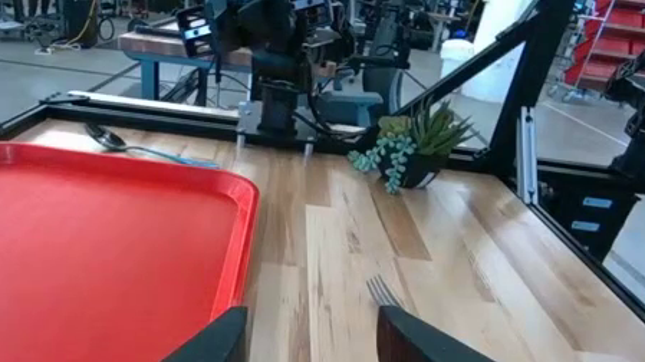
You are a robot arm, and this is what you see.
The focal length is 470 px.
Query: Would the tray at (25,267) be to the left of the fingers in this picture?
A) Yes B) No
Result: A
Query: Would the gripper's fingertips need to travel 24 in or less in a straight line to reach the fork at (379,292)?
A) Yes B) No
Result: A
